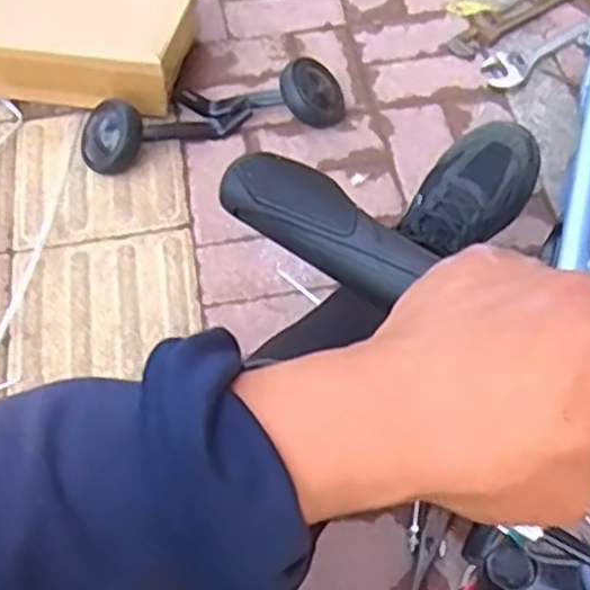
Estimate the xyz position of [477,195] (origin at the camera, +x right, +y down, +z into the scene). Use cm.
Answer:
(20.4, -11.1, 86.6)

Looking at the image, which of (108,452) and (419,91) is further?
(419,91)

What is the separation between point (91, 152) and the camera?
1.121m

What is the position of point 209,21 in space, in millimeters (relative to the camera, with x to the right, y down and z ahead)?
(-148, -475, 1348)

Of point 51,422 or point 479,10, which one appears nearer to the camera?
point 51,422

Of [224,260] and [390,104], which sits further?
[390,104]

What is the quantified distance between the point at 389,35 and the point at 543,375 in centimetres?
116.9

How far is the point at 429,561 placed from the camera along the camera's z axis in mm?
830

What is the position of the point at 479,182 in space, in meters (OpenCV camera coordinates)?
(0.205, -0.125, 0.868)

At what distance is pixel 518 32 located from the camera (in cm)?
128.9

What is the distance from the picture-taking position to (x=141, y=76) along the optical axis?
113.2 centimetres

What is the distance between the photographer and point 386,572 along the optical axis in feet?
2.730

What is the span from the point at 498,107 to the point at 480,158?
38.2 cm

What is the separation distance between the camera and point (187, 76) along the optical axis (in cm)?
129.9

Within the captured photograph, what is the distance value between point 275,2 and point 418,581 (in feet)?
3.330

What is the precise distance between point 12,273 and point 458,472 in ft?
3.105

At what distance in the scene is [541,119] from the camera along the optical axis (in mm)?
1197

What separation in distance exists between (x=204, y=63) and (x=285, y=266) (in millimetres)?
447

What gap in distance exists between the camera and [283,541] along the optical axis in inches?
9.78

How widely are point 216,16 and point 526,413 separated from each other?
124.6 centimetres

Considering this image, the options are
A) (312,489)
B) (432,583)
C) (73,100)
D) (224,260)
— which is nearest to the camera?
(312,489)

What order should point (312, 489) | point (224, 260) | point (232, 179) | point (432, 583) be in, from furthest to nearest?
1. point (224, 260)
2. point (432, 583)
3. point (232, 179)
4. point (312, 489)

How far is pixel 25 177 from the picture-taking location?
1161 mm
